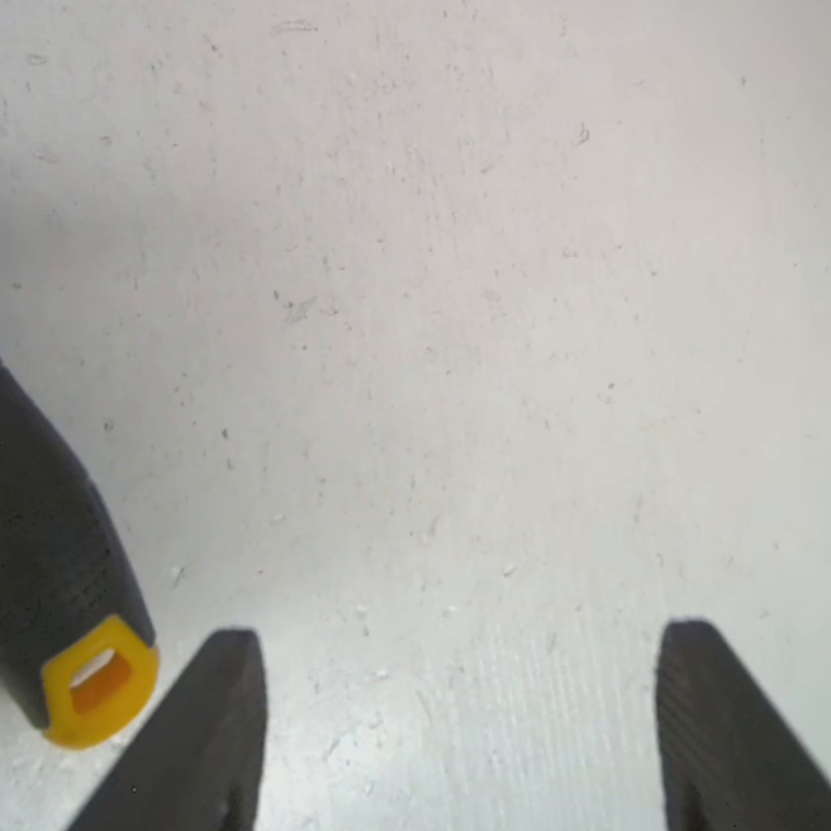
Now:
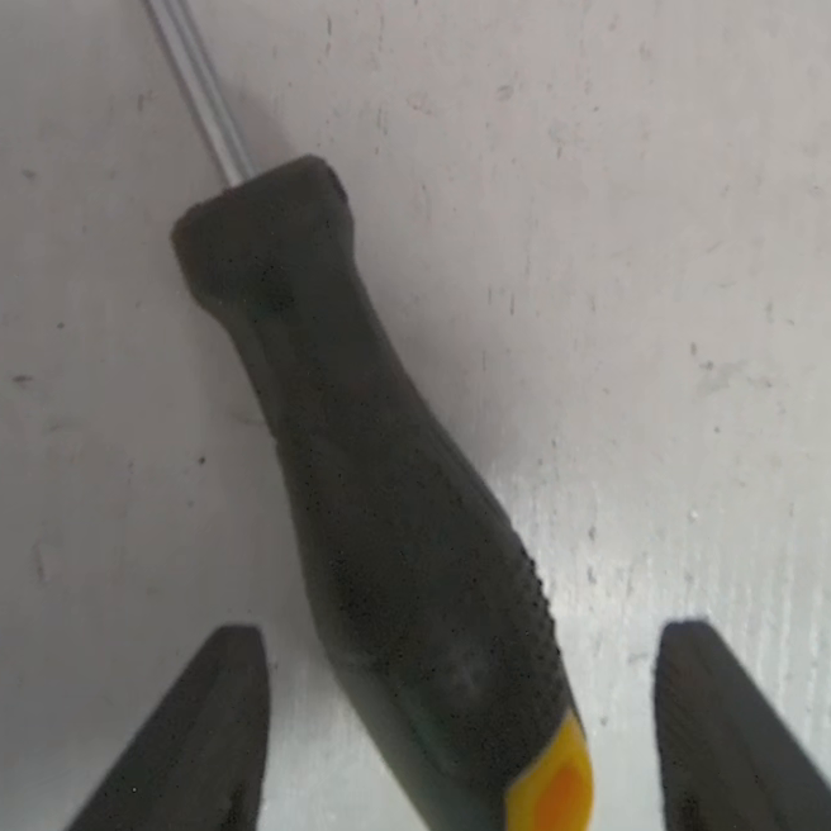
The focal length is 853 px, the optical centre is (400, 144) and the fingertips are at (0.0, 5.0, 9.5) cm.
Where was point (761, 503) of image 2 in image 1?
[346, 393]
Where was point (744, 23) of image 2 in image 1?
[270, 80]
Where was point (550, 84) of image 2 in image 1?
[138, 132]
